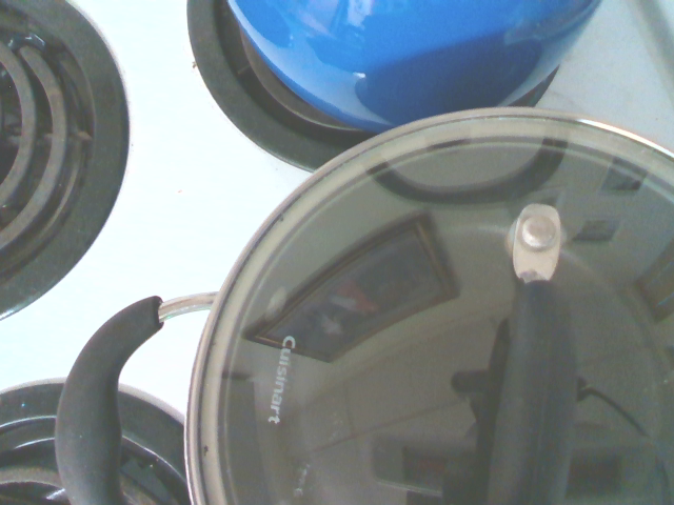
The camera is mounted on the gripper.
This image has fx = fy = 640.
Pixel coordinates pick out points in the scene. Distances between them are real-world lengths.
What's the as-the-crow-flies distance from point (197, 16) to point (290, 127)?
7.8 cm
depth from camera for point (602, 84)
32.6 cm
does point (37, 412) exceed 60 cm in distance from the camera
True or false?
False
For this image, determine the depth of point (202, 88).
34.0 cm
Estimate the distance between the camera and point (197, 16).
33.6 cm
